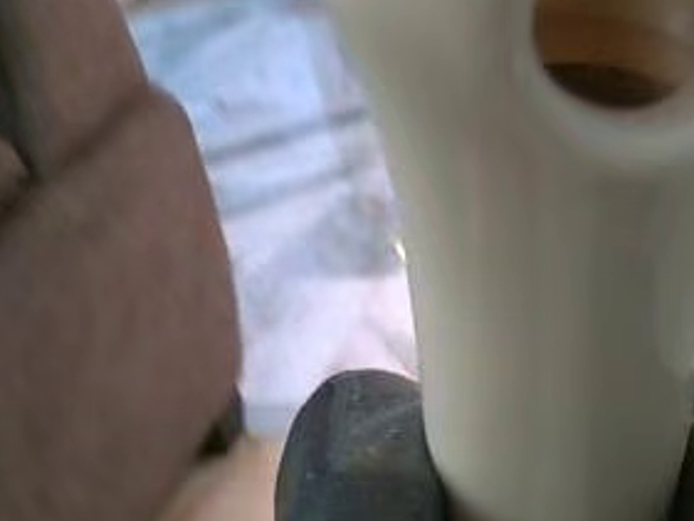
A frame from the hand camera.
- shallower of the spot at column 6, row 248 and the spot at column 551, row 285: the spot at column 551, row 285
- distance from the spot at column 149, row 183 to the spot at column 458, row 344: 94 cm
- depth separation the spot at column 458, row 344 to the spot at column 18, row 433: 79 cm
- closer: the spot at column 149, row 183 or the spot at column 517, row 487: the spot at column 517, row 487
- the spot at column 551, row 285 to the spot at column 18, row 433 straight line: 85 cm
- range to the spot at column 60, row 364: 89 cm
